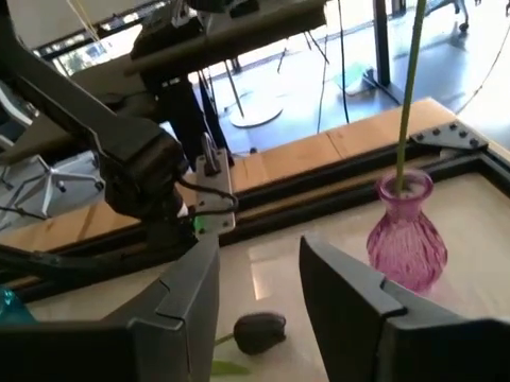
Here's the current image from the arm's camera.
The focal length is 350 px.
Prompt: If this photo were mirrored top-to-bottom, would the pink vase appear on the right or left of the leaf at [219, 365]?
Response: right

Prompt: To blur out the pink vase for privacy, which half of the image should I blur, left or right?
Response: right

Prompt: After rotating the image 180 degrees, would the pink vase be shown lower than the leaf?
Response: yes

Prompt: When a scanner sweeps this picture from top to bottom, does it reach the pink vase later than the leaf?
Response: no

